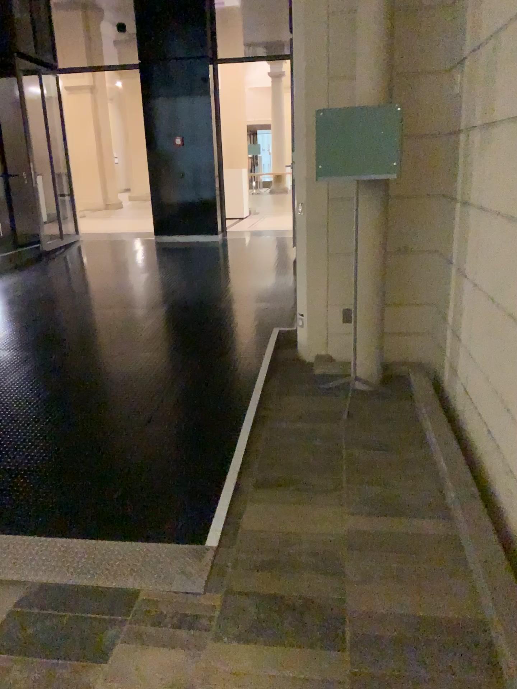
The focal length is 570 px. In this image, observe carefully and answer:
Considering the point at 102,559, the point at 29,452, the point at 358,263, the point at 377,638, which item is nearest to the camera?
the point at 377,638

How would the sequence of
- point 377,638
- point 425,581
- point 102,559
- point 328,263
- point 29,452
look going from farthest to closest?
1. point 328,263
2. point 29,452
3. point 102,559
4. point 425,581
5. point 377,638

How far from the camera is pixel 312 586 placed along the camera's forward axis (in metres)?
2.15

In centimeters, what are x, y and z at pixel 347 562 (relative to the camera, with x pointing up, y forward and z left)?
(-87, 227, -35)

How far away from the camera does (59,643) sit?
193cm

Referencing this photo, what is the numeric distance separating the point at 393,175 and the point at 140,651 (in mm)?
3329

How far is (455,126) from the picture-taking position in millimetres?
3801

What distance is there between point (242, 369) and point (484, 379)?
1.76 meters

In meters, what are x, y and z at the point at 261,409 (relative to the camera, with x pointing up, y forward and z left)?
(-0.43, 3.70, -0.01)

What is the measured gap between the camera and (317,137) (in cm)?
349

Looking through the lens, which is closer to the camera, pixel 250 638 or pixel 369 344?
pixel 250 638

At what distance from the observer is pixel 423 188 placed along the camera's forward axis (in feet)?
13.4

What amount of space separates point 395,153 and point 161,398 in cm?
212

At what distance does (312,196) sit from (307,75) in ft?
2.69

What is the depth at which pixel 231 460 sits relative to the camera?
302cm

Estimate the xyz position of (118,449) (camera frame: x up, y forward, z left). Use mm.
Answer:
(-582, 3119, 767)

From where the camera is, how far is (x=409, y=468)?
9.66 feet

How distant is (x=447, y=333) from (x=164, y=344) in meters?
2.13

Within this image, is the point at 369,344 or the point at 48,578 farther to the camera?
the point at 369,344

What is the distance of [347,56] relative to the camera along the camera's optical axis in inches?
147

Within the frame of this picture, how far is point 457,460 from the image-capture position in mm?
2994

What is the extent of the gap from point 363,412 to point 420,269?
1.28 meters
